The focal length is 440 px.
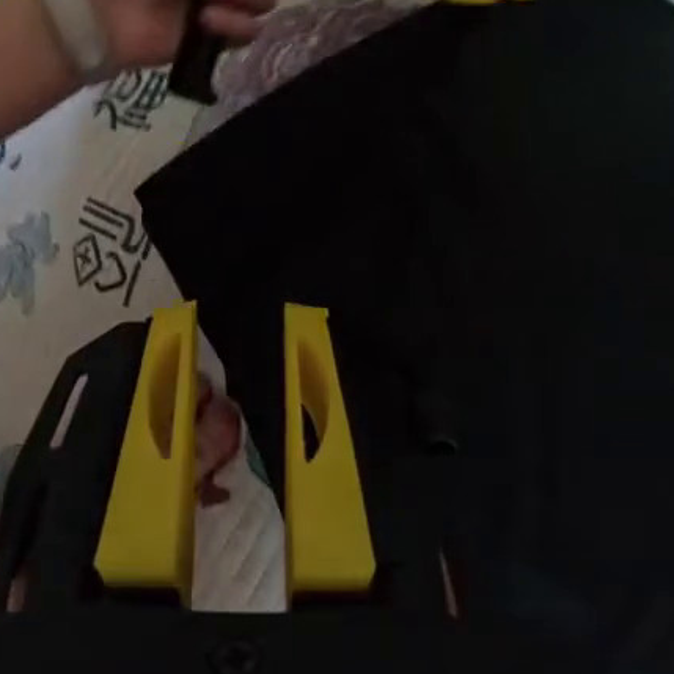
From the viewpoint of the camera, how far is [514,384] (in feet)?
0.586

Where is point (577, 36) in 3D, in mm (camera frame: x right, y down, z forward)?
(132, -149, 184)

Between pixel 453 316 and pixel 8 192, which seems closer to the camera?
pixel 453 316

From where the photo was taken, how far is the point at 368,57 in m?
0.207

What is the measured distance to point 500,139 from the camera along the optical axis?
0.630 feet

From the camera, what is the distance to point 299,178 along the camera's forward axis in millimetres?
209

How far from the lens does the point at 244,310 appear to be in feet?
0.700

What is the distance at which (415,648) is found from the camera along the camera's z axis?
49 millimetres

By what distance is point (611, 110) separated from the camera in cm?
18.1

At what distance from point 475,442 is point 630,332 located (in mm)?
81

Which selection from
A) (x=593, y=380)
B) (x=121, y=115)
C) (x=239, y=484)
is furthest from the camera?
(x=121, y=115)

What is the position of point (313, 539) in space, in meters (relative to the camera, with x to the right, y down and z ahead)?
(-0.003, 0.032, 0.066)

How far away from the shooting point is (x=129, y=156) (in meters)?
0.265

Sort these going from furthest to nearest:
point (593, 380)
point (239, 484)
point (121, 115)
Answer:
point (121, 115)
point (239, 484)
point (593, 380)

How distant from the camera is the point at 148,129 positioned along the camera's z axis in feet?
0.867

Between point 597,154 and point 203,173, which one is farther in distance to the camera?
point 203,173

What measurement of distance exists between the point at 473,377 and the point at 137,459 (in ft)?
0.474

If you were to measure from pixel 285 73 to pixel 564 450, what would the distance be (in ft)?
0.805

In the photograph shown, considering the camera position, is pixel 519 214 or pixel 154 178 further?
pixel 154 178

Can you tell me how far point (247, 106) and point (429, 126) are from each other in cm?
9.9

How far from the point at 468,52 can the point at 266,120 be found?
11.3 centimetres

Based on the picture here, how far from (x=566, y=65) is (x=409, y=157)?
10.1cm

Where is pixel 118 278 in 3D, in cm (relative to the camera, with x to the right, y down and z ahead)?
(-13.7, -3.7, 25.4)
